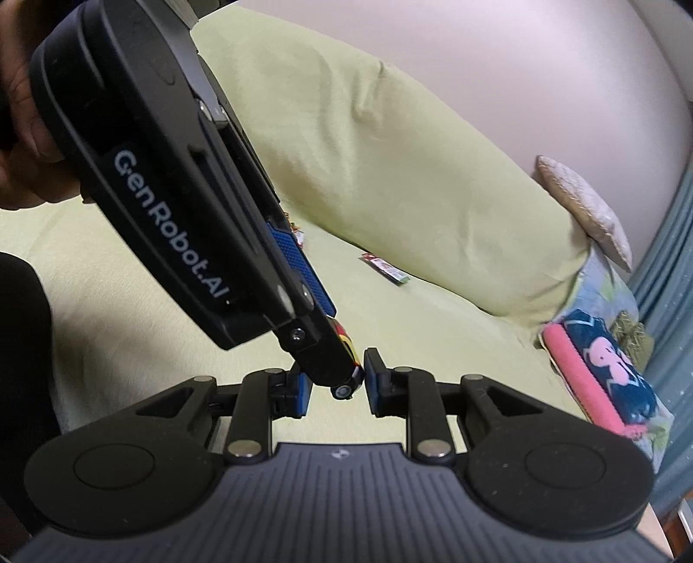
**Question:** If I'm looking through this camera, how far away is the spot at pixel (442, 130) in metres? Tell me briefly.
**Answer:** It's about 0.725 metres away.

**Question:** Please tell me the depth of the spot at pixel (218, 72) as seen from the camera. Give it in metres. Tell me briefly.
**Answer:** 0.594 metres, roughly.

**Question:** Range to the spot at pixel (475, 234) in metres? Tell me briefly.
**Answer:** Close to 0.832 metres.

